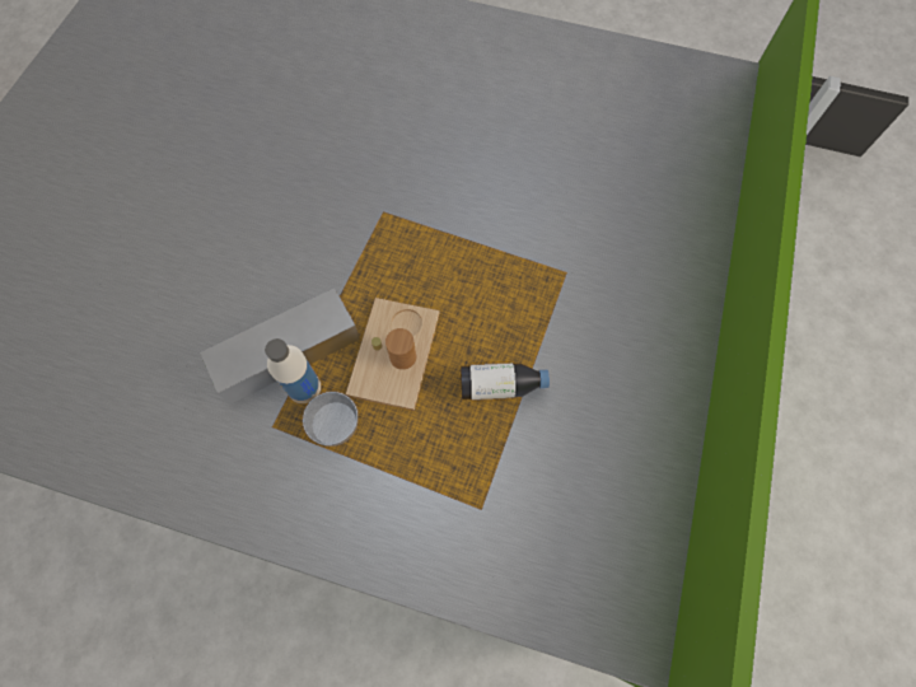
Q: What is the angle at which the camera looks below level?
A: 67 degrees
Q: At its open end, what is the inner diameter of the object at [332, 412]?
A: 3 in
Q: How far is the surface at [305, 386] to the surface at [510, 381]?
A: 12 in
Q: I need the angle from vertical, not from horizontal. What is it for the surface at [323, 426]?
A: 90 degrees
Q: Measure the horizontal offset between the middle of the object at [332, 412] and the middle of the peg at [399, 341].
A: 6 in
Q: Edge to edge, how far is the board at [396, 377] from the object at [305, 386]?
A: 2 in
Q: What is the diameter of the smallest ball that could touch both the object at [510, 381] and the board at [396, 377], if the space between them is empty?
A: 2 in
